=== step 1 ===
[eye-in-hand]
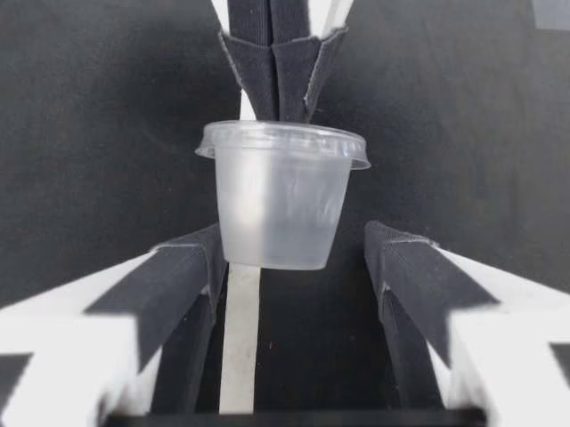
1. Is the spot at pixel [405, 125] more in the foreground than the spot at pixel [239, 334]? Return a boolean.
false
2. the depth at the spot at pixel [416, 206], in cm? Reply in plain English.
The camera is separated from the spot at pixel [416, 206] by 17.3 centimeters.
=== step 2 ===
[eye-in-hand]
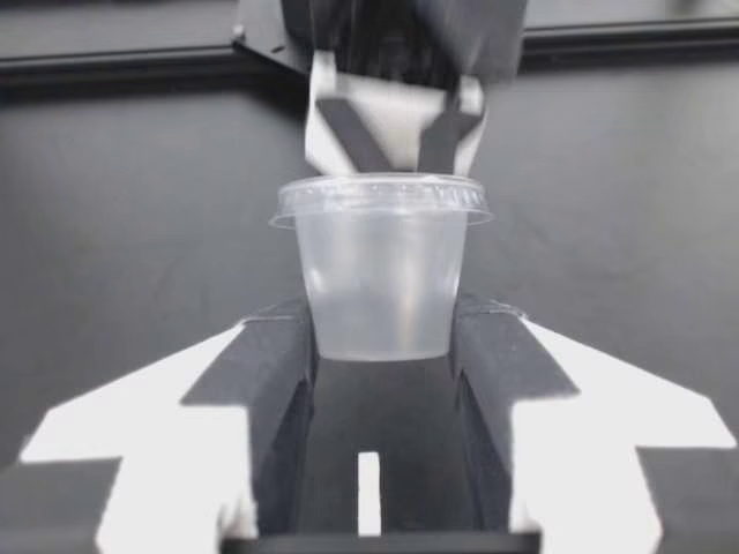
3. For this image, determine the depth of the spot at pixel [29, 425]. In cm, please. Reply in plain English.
From where the picture was taken, the spot at pixel [29, 425] is about 35.0 centimeters away.
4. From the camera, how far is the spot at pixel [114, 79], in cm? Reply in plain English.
The camera sees the spot at pixel [114, 79] at a depth of 57.2 centimeters.
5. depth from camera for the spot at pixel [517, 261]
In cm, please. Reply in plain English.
The distance between the lens and the spot at pixel [517, 261] is 40.9 centimeters.
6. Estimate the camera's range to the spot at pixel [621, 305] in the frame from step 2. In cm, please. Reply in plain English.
The spot at pixel [621, 305] in the frame from step 2 sits 38.2 centimeters from the camera.
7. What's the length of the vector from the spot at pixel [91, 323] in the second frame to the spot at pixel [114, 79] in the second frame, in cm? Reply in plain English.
The estimated distance from the spot at pixel [114, 79] in the second frame to the spot at pixel [91, 323] in the second frame is 25.9 centimeters.
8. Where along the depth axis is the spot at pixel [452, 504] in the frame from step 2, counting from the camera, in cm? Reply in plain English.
Relative to the camera, the spot at pixel [452, 504] in the frame from step 2 sits at a depth of 31.0 centimeters.
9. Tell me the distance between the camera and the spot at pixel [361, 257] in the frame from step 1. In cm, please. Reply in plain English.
The spot at pixel [361, 257] in the frame from step 1 lies at roughly 16.6 centimeters from the camera.
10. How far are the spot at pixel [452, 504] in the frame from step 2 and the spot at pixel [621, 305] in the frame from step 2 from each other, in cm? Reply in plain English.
The distance separating the spot at pixel [452, 504] in the frame from step 2 and the spot at pixel [621, 305] in the frame from step 2 is roughly 14.3 centimeters.
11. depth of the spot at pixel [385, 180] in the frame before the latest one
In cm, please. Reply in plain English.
The spot at pixel [385, 180] in the frame before the latest one sits 17.5 centimeters from the camera.
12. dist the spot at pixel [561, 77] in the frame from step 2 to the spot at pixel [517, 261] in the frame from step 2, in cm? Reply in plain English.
Taking depth into account, the spot at pixel [561, 77] in the frame from step 2 and the spot at pixel [517, 261] in the frame from step 2 are 19.7 centimeters apart.
